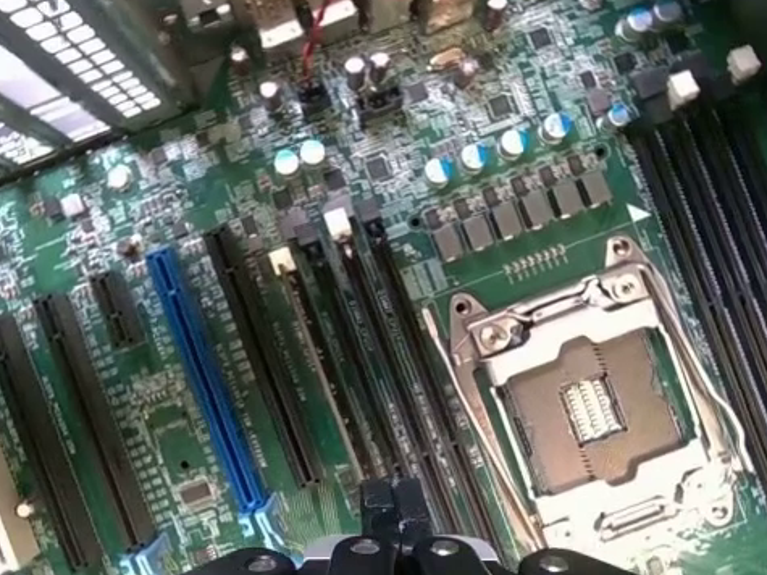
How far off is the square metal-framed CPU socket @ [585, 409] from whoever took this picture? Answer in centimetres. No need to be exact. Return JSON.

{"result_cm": 21}

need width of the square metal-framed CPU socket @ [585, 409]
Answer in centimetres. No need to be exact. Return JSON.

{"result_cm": 7}

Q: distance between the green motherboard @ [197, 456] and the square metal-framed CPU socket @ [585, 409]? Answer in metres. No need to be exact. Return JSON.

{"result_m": 0.13}

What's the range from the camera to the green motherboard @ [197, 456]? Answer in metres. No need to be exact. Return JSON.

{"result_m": 0.22}

